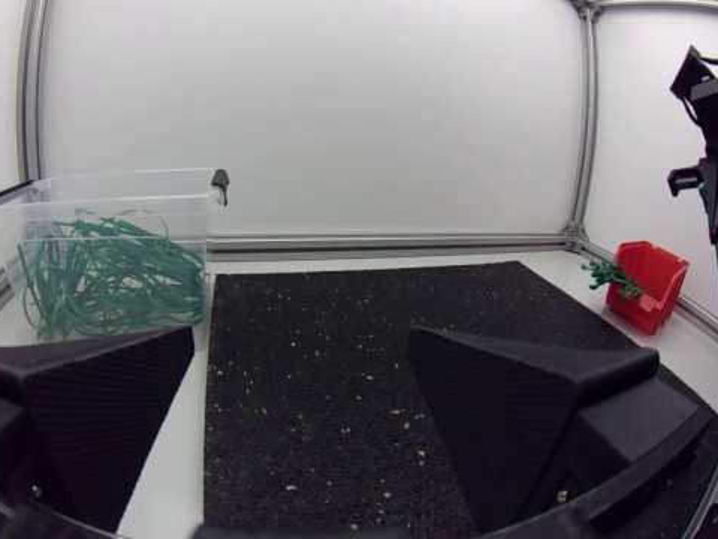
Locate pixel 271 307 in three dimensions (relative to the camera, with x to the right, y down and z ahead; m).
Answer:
(-0.110, 0.049, 0.419)

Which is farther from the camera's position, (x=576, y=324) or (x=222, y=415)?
(x=576, y=324)

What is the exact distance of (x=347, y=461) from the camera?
0.229 metres

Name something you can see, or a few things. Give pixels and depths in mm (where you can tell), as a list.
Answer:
- red box (651, 282)
- bin (112, 256): 252 mm

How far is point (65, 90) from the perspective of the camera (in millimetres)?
366

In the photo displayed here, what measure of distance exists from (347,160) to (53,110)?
1.903 ft

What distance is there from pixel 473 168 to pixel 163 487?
77.2 cm

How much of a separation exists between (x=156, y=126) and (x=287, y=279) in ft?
1.154

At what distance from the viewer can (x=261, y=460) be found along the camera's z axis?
0.216m

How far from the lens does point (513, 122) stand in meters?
0.707

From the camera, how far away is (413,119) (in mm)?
624

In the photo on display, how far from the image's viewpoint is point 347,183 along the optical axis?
2.080 ft

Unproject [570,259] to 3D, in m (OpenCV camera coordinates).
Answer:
(0.589, -0.015, 0.806)

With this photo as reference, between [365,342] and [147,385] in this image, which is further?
[365,342]

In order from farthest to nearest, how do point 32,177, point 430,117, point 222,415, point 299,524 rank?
point 430,117 > point 32,177 > point 222,415 > point 299,524

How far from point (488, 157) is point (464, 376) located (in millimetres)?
755

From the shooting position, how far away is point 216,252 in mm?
553

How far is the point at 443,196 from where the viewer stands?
0.719 metres
